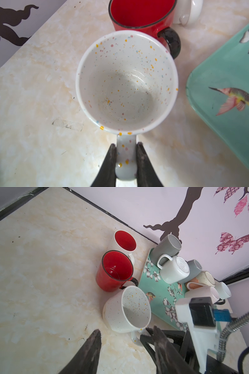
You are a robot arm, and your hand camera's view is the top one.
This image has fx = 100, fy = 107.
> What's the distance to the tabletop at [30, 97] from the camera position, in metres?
0.250 m
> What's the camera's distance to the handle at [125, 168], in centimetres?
7.9 cm
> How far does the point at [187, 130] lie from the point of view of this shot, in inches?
6.1 in
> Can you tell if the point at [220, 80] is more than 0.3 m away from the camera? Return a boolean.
False
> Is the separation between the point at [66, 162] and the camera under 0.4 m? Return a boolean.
True
